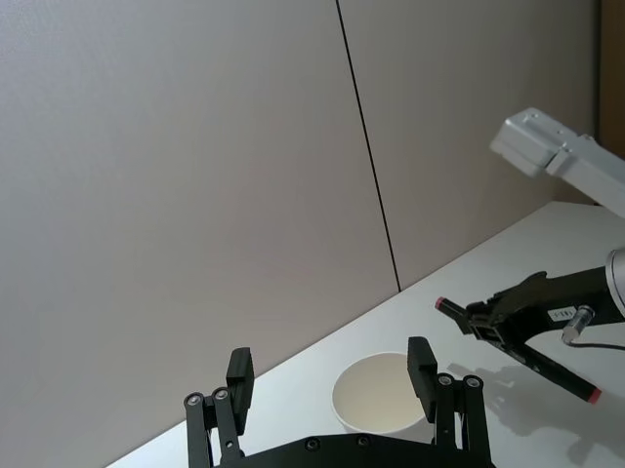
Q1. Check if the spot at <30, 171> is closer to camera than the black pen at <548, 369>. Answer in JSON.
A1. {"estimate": false}

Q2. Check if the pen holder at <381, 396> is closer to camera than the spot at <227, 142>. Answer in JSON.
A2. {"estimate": true}

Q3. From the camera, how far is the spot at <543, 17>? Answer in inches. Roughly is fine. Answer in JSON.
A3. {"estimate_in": 27}

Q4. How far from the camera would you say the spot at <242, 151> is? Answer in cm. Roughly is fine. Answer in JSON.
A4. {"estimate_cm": 48}

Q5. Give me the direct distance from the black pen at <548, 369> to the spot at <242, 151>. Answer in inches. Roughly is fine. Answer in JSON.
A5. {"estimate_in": 15}

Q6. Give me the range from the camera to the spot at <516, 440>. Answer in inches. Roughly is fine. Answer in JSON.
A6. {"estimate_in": 14}

